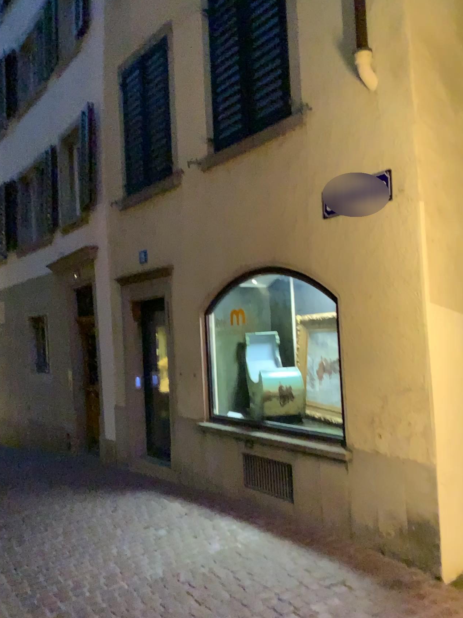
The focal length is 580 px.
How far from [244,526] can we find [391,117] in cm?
335

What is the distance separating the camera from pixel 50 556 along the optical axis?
4440mm

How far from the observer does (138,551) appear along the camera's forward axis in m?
4.36

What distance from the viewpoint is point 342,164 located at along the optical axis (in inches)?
167

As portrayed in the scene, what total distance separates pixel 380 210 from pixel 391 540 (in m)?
2.21

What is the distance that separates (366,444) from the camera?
13.3 feet

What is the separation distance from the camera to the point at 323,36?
4.40 meters

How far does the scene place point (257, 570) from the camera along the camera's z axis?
385 cm

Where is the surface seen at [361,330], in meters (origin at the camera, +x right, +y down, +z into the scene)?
(0.92, 0.15, 4.11)

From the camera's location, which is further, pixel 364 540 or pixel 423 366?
pixel 364 540

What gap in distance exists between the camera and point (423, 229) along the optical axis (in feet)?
12.8

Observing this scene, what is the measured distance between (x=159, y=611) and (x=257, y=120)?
3.82 m

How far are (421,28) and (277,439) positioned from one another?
326 centimetres

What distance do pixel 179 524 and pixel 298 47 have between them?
407 centimetres

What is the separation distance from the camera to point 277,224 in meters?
4.84

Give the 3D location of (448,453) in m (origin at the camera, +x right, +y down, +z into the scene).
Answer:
(1.37, 0.91, 3.66)

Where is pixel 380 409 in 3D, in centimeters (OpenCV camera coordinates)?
(102, 69, 395)

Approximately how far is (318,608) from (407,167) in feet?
8.94

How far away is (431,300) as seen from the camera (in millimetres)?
3829

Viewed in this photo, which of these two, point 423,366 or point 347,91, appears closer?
point 423,366
